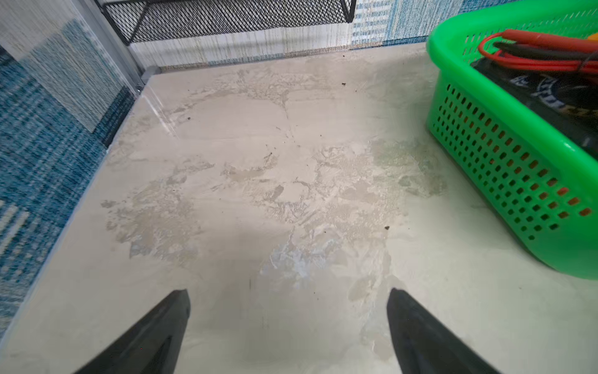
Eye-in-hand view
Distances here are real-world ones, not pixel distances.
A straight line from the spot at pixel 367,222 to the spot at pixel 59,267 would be 0.303m long.
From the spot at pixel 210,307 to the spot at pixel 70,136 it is 0.335m.
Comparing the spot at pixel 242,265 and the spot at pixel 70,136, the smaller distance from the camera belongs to the spot at pixel 242,265.
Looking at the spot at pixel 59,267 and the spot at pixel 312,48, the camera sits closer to the spot at pixel 59,267.
